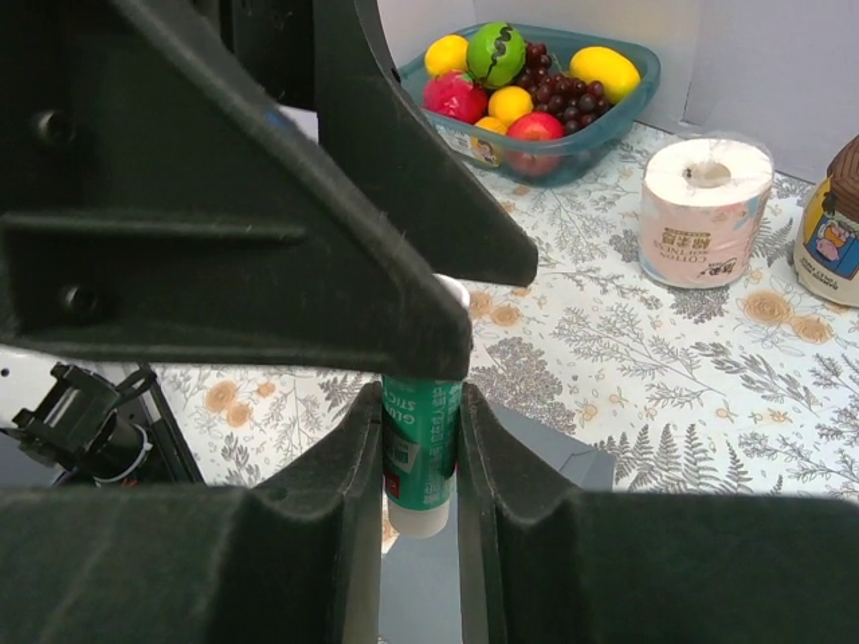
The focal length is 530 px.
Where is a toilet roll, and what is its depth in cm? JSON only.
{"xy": [705, 191], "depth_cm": 46.5}
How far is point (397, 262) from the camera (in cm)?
8.7
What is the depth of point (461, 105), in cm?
72.4
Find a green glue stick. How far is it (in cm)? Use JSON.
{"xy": [422, 408], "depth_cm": 11.8}
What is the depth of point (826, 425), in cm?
42.2
